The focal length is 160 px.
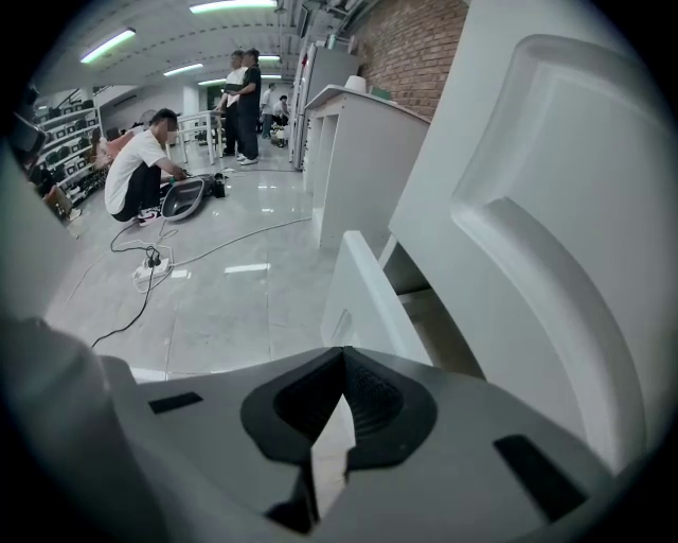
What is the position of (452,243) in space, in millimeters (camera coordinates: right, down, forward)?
(65, -17, 85)

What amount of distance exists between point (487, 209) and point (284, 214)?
46.25 inches

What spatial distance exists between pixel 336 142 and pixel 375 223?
0.458 m

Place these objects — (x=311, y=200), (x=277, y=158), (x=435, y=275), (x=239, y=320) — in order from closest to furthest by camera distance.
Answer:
(x=435, y=275), (x=239, y=320), (x=311, y=200), (x=277, y=158)

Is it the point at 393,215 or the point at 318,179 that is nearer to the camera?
the point at 393,215

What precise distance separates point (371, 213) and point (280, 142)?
3759mm

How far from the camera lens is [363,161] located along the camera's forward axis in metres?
0.588

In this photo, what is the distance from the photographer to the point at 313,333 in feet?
1.887

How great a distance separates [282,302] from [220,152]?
3.148 meters

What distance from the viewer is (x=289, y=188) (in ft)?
4.586

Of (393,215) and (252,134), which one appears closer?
(393,215)

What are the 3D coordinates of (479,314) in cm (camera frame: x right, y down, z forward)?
(7.1, 2.3, 6.9)

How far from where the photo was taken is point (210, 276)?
0.622m

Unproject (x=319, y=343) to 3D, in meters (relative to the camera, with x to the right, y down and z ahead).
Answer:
(-0.091, 0.261, 0.555)

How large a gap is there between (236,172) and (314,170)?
1.088 m

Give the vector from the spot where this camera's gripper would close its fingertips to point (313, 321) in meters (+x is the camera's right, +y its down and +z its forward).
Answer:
(-0.115, 0.144, 0.500)

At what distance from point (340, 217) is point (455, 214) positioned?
733 mm

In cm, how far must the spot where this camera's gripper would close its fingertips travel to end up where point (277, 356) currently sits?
50.4

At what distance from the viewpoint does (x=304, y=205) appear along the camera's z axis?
1208 millimetres

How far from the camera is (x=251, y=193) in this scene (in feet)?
3.966

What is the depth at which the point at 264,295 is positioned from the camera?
2.077 feet

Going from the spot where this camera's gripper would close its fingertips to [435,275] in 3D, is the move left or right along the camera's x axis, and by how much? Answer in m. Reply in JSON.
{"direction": "right", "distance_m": 0.067}

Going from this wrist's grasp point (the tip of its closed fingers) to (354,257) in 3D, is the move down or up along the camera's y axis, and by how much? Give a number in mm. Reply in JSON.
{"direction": "up", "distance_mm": 64}

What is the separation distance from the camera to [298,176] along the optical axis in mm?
1662

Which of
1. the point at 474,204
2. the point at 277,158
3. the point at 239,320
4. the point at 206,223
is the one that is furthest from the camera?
the point at 277,158

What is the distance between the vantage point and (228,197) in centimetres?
110.5

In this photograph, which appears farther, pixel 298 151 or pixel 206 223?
pixel 298 151
